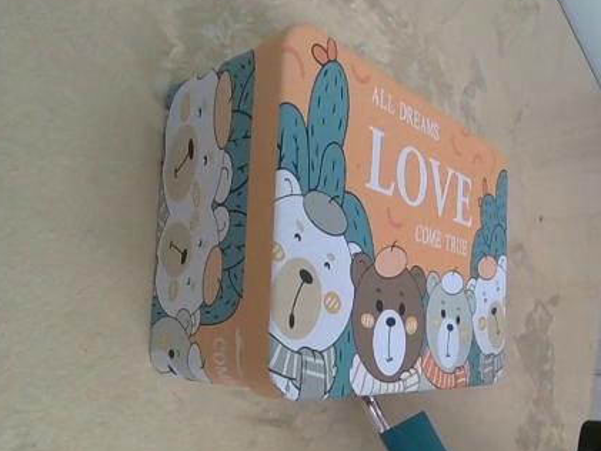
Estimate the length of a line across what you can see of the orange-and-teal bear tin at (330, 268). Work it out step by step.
Real size ~ 12.7 cm
Opposite edges: (324, 397), (343, 45)
Apparent size = sqrt((343 - 324)**2 + (397 - 45)**2) = 353 px
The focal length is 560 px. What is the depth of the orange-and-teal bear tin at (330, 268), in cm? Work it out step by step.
Depth = focal length * real size / apparent size = 560 * 12.7 / 353 = 20.1 cm
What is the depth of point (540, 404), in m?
0.544
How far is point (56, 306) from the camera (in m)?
0.193
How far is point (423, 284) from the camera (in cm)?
24.4
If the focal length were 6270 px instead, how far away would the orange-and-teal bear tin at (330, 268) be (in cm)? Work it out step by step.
Depth = focal length * real size / apparent size = 6270 * 12.7 / 353 = 225.6 cm
